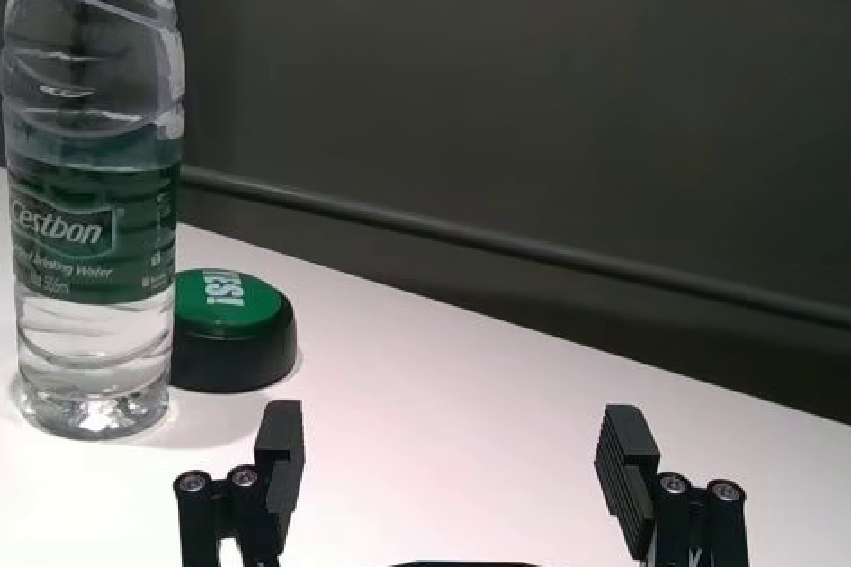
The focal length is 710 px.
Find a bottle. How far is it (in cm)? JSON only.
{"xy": [90, 56], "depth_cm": 22.8}
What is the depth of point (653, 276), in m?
0.818
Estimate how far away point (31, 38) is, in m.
0.226
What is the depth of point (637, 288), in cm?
91.1
